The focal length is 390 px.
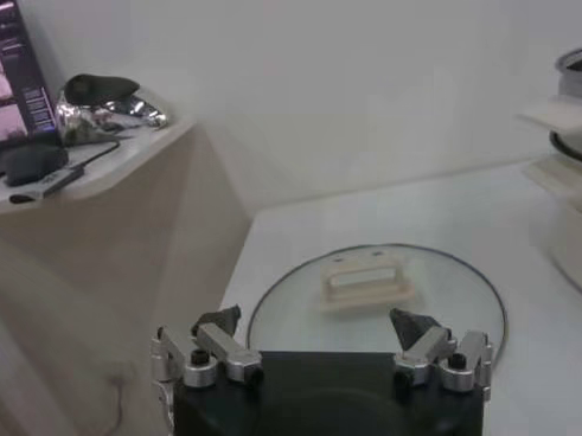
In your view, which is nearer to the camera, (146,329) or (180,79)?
(180,79)

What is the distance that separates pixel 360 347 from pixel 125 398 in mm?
969

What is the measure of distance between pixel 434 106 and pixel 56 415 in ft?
3.991

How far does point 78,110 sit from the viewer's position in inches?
26.19

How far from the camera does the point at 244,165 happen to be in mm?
761

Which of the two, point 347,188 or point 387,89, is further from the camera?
point 347,188

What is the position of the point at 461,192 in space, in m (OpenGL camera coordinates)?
(0.285, 0.042, -0.641)

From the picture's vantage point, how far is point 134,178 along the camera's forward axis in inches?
31.49

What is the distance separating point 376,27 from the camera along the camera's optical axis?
63.0 centimetres

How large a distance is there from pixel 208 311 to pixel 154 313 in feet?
0.449

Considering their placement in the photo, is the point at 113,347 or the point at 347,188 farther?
the point at 113,347

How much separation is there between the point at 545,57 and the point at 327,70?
0.356 m

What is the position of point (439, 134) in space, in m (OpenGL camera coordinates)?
(0.266, 0.150, -0.690)

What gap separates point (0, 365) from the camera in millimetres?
990

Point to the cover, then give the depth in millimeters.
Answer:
[377,296], 417 millimeters

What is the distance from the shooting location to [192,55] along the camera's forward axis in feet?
2.244

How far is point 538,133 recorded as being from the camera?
2.199 ft

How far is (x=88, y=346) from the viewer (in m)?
1.035
